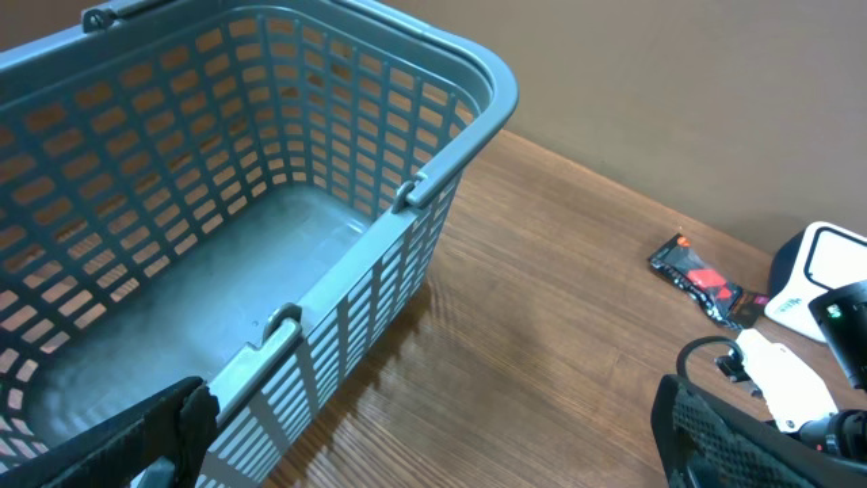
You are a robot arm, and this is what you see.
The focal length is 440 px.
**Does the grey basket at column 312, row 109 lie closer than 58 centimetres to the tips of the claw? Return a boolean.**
True

